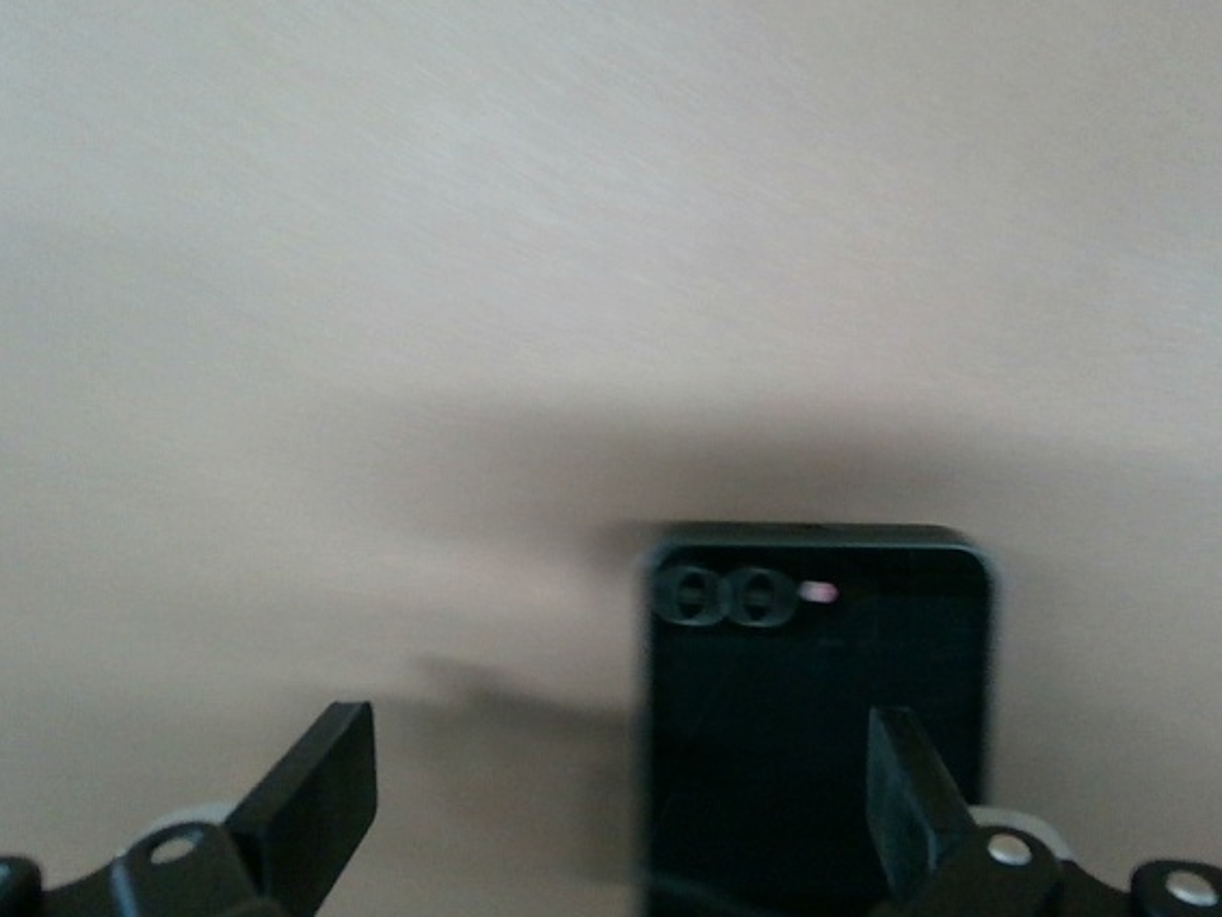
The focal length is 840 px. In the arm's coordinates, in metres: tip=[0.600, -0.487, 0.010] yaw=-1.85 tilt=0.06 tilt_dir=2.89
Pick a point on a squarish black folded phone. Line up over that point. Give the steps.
Squarish black folded phone: pixel (790, 736)
Where the gripper would land: (628, 691)
Gap right in the picture ~ 0.032 m
Gap up in the picture ~ 0.002 m
Picture right, in the arm's axes = (cos(yaw), sin(yaw)) = (cos(-1.85), sin(-1.85)) = (-0.276, -0.961)
Picture up, in the arm's axes = (-sin(yaw), cos(yaw)) = (0.961, -0.276)
Move = gap right * picture right + gap up * picture up = 0.032 * (-0.276, -0.961) + 0.002 * (0.961, -0.276) = (-0.007, -0.031) m
Goal = tip + move = (0.600, -0.487) + (-0.007, -0.031) = (0.593, -0.518) m
Length of the move = sqrt((-0.007)**2 + (-0.031)**2) = 0.032 m
Lined up already (within 0.02 m)? 0.032 >= 0.02, so no
